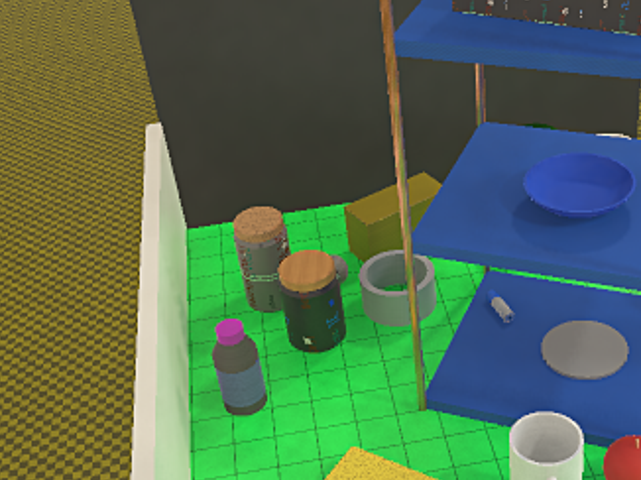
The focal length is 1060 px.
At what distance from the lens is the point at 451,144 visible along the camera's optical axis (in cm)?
167.6

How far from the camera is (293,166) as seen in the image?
166.7 centimetres

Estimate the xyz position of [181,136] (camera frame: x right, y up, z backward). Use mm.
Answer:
(-209, 156, -1617)

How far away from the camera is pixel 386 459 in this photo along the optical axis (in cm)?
108.1

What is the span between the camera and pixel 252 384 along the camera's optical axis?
1.177 metres

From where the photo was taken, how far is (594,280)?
971 mm

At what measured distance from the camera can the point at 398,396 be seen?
1.192 meters

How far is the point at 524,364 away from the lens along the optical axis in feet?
3.888

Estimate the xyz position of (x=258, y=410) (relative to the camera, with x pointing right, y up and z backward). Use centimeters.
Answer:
(-7.0, -19.3, -120.0)

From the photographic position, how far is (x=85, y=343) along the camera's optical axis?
2.319m

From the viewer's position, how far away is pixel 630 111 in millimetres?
1677
